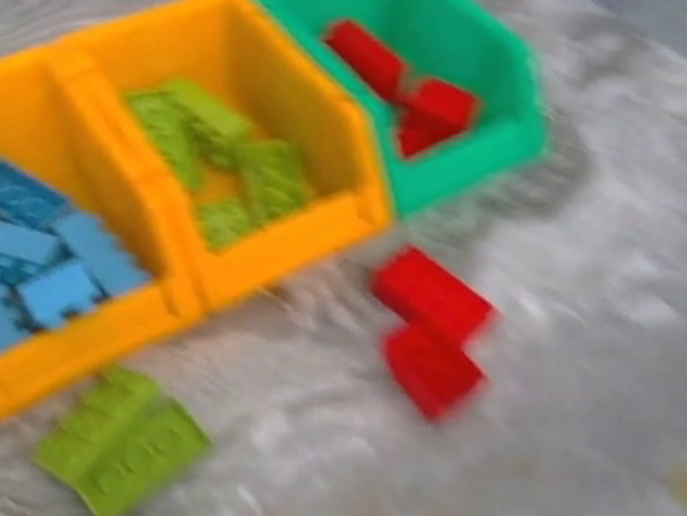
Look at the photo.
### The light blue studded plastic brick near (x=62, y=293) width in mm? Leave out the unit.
23

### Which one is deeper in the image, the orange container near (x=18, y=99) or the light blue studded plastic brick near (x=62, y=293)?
orange container

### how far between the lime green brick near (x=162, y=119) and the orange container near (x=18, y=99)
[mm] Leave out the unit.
84

